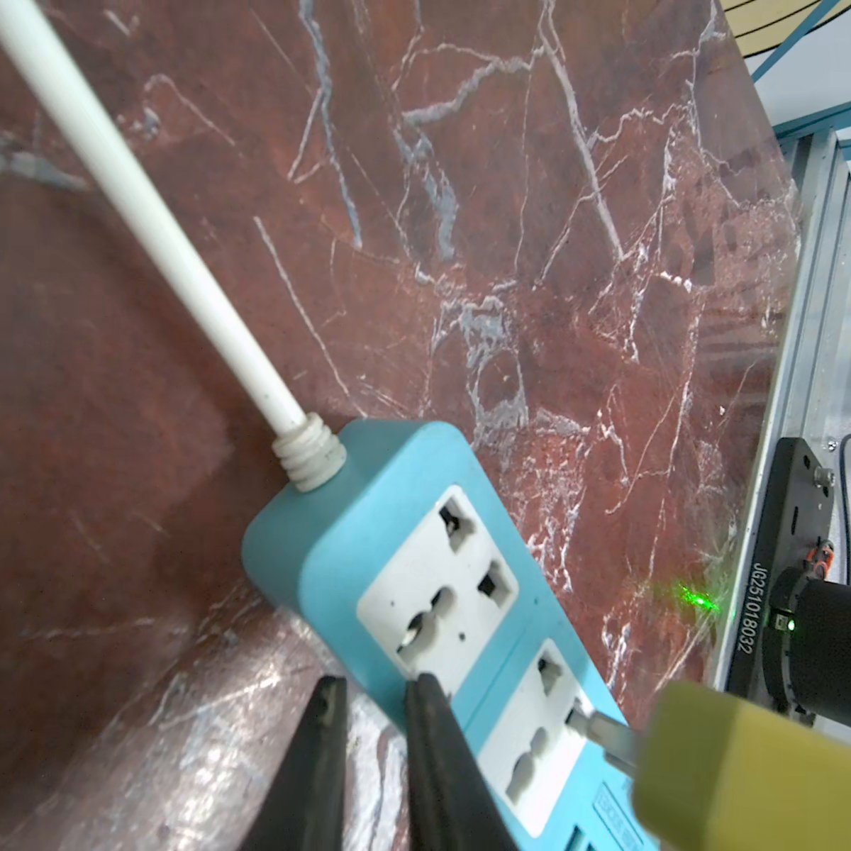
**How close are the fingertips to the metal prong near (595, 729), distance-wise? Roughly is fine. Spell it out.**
Six centimetres.

